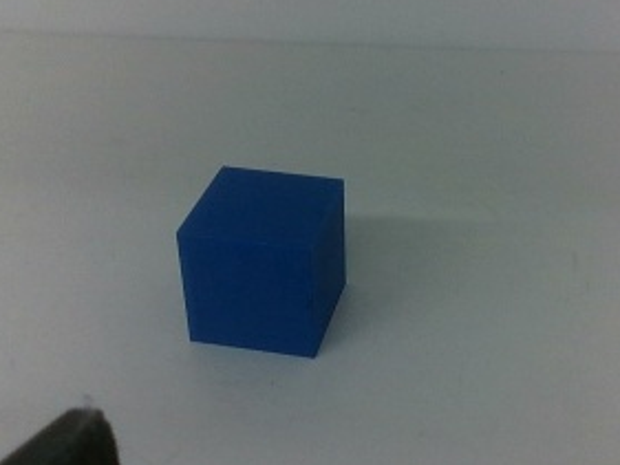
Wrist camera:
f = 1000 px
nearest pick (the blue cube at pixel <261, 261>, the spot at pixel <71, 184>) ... the blue cube at pixel <261, 261>
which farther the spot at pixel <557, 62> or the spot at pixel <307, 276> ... the spot at pixel <557, 62>
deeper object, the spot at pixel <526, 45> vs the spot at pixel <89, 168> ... the spot at pixel <526, 45>
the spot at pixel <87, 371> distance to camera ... 38.7 centimeters
